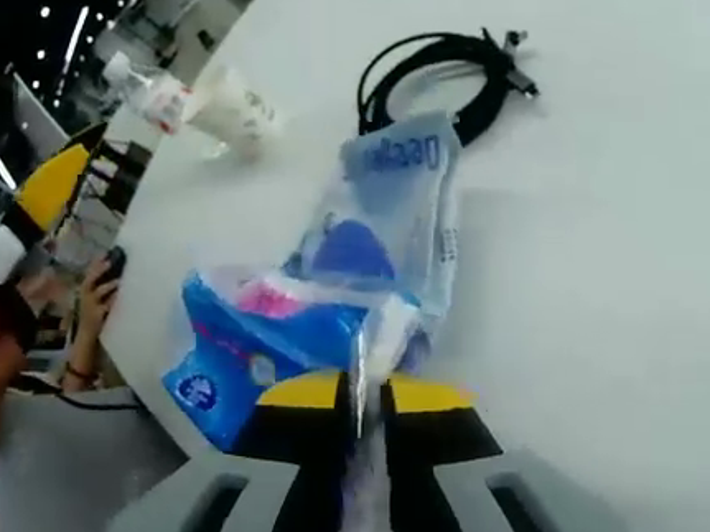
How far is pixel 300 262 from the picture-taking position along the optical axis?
0.720 feet

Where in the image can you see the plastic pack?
(320, 310)

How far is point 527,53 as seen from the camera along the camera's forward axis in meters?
0.178

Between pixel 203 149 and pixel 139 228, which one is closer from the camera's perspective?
pixel 203 149

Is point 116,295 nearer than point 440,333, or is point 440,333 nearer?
point 440,333

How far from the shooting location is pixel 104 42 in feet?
11.851

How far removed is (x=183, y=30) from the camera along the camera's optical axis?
3.739 meters

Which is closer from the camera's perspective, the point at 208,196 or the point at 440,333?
the point at 440,333

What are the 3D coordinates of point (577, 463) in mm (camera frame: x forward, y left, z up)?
(105, -89, -85)

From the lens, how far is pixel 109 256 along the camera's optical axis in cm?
46.6

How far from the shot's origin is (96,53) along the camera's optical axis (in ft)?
12.020

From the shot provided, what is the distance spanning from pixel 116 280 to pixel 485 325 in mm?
525

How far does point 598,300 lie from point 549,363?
3.4cm

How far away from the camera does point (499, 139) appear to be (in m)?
0.175

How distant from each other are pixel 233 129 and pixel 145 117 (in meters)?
0.130

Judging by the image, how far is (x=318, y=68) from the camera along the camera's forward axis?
0.322m

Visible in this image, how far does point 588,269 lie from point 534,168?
61mm

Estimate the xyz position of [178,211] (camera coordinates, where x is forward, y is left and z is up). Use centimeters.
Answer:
(39.7, 22.3, 6.3)
